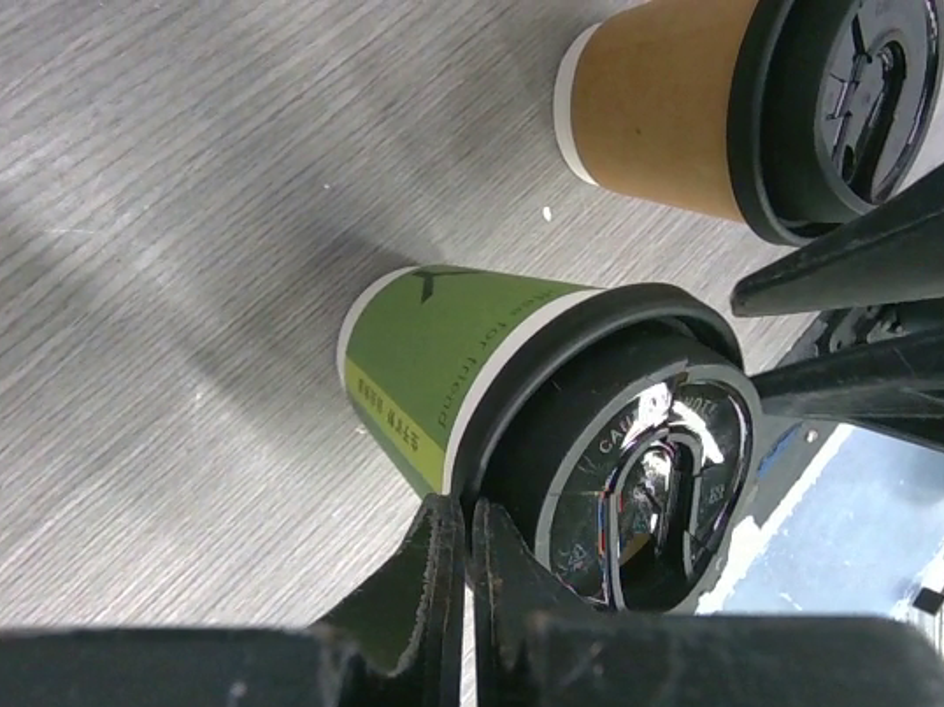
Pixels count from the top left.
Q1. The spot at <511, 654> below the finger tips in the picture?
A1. yes

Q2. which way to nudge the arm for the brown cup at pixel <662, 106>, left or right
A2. right

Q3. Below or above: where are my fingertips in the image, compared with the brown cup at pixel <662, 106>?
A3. below

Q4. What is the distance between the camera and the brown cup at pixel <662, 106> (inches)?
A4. 8.5

